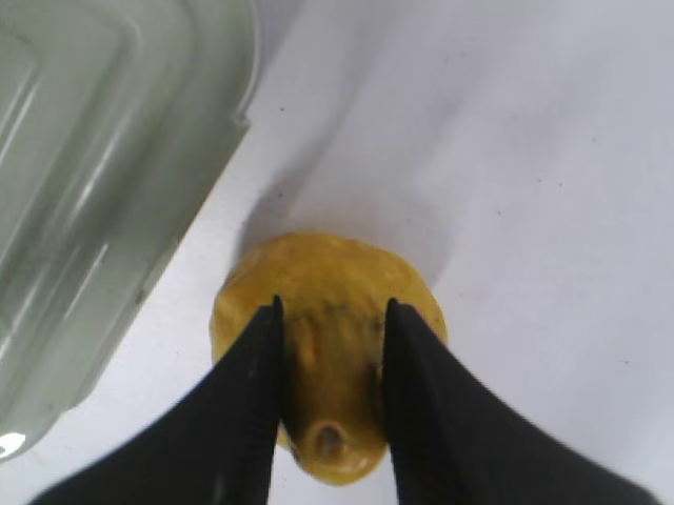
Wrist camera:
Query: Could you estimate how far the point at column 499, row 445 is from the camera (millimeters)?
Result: ~68 mm
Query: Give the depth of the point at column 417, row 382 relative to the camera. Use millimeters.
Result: ~86 mm
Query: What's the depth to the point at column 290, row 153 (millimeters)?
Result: ~176 mm
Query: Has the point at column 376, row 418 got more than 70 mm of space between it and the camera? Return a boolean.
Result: True
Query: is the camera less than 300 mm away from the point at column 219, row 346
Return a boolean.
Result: True
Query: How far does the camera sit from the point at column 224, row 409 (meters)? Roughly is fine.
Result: ~0.08 m
